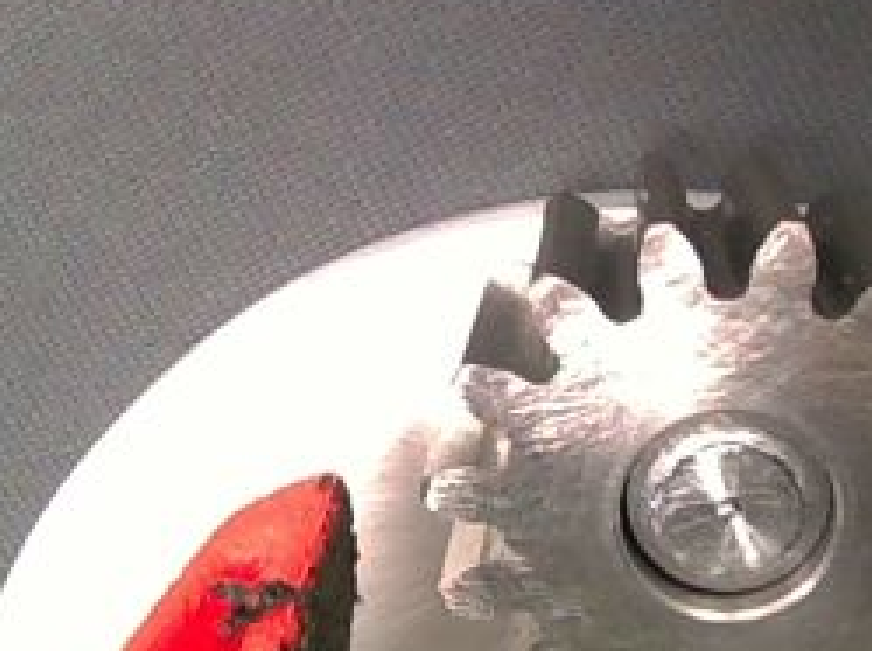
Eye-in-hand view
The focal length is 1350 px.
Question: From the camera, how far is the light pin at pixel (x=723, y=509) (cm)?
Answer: 9.2 centimetres

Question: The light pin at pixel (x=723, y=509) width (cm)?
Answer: 1.4 centimetres

